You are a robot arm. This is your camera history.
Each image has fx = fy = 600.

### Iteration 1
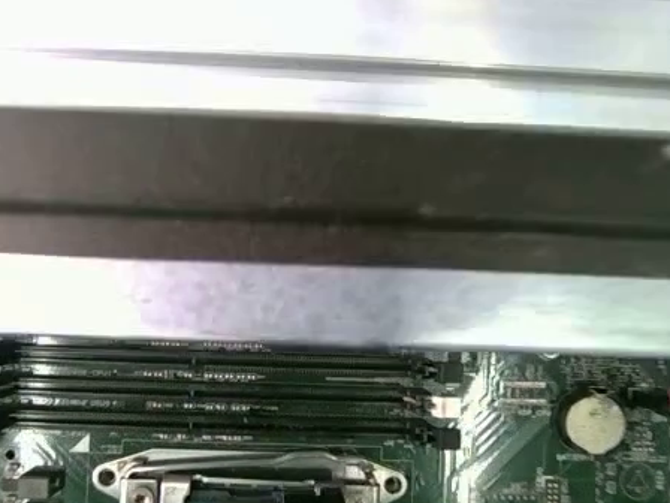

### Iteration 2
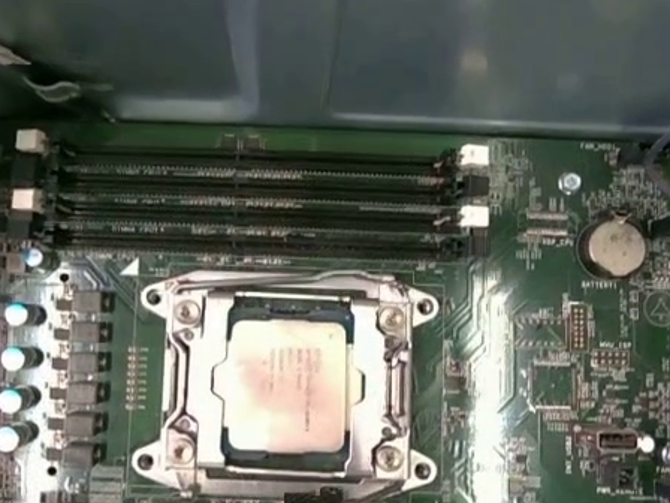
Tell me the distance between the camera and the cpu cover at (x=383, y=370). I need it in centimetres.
19.9 cm.
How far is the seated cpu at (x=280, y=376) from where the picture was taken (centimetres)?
19.3 cm.
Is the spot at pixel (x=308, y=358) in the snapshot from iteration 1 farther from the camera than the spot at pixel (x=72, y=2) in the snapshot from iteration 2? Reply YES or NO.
YES.
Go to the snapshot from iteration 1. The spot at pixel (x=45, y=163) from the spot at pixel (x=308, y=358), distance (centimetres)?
15.4 cm.
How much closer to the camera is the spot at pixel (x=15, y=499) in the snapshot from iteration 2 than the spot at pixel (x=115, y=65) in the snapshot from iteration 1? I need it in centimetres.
3.6 cm.
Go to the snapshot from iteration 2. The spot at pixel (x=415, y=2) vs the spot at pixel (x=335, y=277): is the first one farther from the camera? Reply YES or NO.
NO.
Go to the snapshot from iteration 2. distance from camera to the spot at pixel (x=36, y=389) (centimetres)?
19.2 cm.
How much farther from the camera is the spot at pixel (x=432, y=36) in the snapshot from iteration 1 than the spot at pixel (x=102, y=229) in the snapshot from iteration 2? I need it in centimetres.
3.7 cm.
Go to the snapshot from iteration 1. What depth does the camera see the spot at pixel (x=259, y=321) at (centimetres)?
4.8 cm.
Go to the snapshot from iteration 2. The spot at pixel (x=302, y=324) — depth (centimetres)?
19.7 cm.
